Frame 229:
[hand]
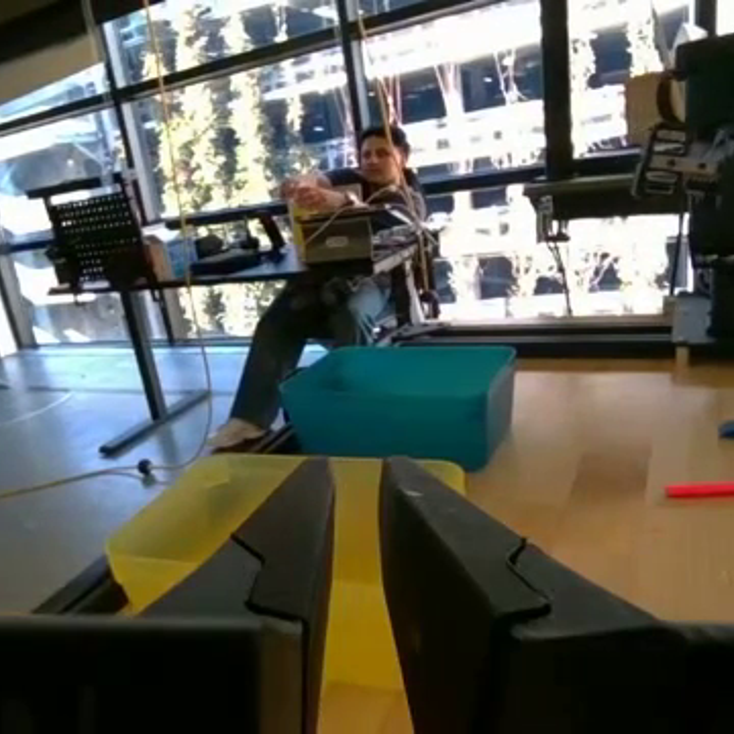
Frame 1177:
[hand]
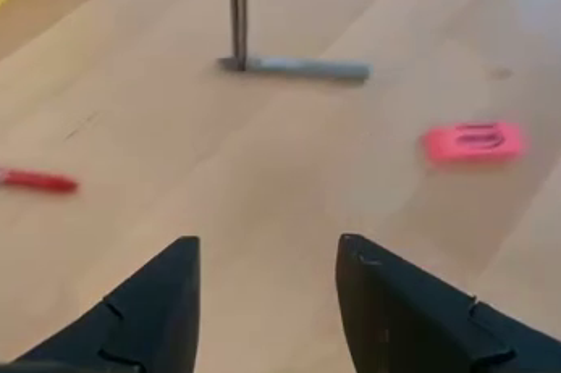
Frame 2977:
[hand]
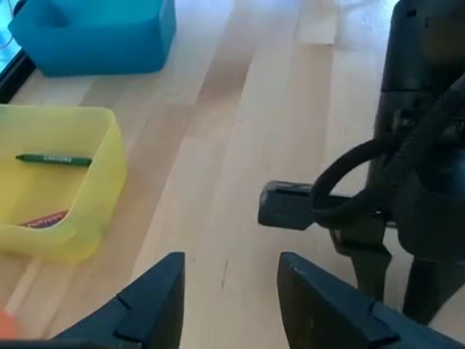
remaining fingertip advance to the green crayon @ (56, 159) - 0.277 meters
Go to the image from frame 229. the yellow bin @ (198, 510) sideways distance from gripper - left by 0.082 meters
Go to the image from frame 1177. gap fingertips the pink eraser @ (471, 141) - 0.225 meters
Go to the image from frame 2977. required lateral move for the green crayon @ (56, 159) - left
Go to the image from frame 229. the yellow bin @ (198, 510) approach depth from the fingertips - 0.303 meters
